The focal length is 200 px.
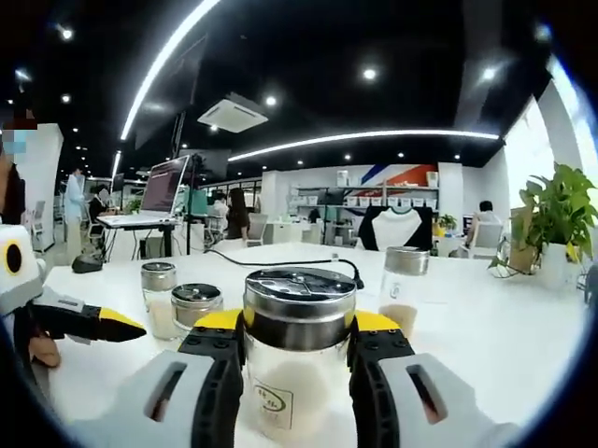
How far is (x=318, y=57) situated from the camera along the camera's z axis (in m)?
1.854

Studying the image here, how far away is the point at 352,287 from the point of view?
9.0 cm

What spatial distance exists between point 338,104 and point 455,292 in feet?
11.509

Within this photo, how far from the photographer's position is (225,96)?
7.635 ft

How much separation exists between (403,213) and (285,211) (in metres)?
5.302

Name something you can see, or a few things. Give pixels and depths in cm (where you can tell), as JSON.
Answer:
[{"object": "monitor", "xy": [163, 185], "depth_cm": 65.5}, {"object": "potted plant", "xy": [558, 210]}]

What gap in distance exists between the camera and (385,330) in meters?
0.075

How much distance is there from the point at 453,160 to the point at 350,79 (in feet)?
11.663

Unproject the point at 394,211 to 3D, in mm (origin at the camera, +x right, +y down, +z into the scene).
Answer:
(574, -73, 1061)

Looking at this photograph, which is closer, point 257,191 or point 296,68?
point 296,68

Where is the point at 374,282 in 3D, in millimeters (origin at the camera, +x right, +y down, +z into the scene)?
(191, 145, 449)

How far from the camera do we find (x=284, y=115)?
345.7 cm

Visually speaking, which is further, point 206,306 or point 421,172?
point 421,172

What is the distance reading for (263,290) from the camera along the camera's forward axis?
8.3 cm

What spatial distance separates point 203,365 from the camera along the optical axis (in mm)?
49

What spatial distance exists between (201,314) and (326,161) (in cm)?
596.0

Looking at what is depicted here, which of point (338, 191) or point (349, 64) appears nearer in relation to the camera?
point (349, 64)

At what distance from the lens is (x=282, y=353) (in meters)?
0.073
